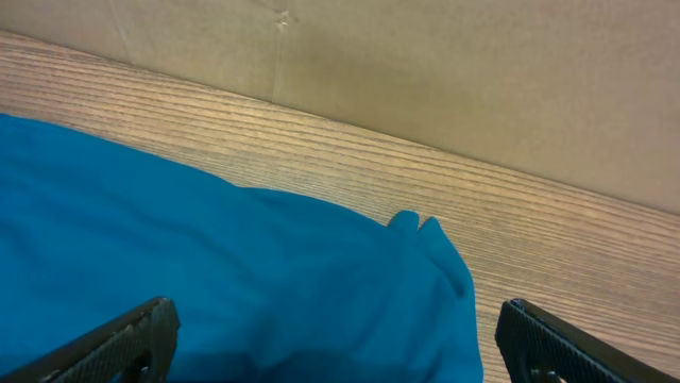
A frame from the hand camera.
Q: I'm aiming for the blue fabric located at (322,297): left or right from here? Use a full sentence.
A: In the photo, the blue fabric located at (322,297) is found to the left of the gripper.
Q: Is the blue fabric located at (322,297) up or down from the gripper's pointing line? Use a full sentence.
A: For pointing at the blue fabric located at (322,297), the required vertical shift in gripper coordinates is down.
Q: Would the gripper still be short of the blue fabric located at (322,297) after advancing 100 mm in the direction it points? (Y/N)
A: Y
